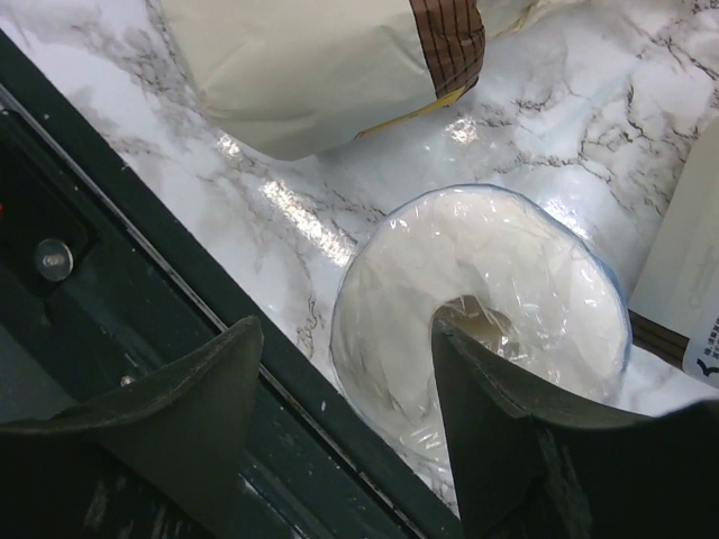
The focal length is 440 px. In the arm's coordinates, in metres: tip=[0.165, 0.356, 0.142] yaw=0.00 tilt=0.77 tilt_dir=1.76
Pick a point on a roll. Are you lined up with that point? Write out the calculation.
Roll: pixel (473, 255)
Spot straight below the gripper: (356, 316)
Gap right in the picture ≈ 0.043 m
Gap up in the picture ≈ 0.023 m
Picture right, in the arm's axes = (cos(yaw), sin(yaw)) = (cos(0.00), sin(0.00)) = (1.000, 0.000)
Picture up, in the arm's axes = (-sin(yaw), cos(yaw)) = (0.000, 1.000)
Move = gap right · picture right + gap up · picture up = 0.043 · (1.000, 0.000) + 0.023 · (0.000, 1.000) = (0.043, 0.023) m
Target = tip + move = (0.165, 0.356) + (0.043, 0.023) = (0.208, 0.379) m
Distance to move = √(0.043² + 0.023²) = 0.049 m
Lined up (within 0.02 m)? 0.049 ≥ 0.02, so no
